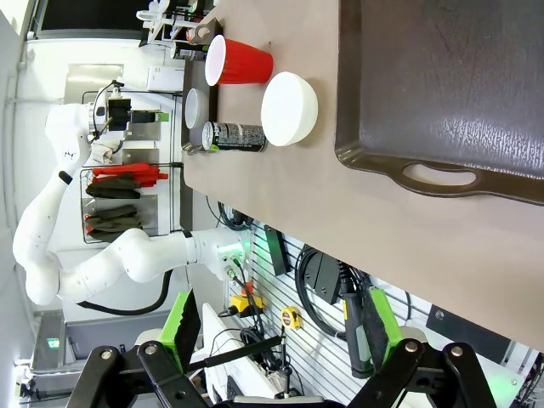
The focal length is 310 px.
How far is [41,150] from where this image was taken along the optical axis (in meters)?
3.138

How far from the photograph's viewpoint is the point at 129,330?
386.2 cm

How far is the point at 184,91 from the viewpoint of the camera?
37.92 inches

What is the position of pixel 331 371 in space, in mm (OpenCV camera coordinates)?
(135, 388, 672)

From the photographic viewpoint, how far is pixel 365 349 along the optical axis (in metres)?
0.532

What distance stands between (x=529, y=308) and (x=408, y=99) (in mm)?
252

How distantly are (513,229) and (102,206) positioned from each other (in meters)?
4.297

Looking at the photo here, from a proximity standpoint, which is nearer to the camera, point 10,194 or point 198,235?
point 198,235

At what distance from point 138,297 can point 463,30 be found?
181.26 inches

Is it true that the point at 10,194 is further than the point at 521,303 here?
Yes

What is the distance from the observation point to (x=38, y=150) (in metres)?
3.118

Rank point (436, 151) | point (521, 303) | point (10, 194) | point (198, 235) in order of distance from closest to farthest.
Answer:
1. point (521, 303)
2. point (436, 151)
3. point (198, 235)
4. point (10, 194)

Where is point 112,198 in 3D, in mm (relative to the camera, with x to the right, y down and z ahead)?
(-2134, -161, 3643)

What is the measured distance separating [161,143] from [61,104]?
1.499 m

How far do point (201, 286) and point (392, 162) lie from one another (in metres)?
3.820

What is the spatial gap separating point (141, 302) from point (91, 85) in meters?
3.085

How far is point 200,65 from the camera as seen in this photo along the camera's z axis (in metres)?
0.863

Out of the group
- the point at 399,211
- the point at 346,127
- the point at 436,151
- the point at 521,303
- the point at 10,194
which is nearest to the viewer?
the point at 521,303

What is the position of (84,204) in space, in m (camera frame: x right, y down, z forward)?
(-2.562, -0.085, 3.582)

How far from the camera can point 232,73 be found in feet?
1.642

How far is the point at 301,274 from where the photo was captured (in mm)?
726

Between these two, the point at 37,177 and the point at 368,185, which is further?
the point at 37,177

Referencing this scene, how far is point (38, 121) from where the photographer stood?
3033mm
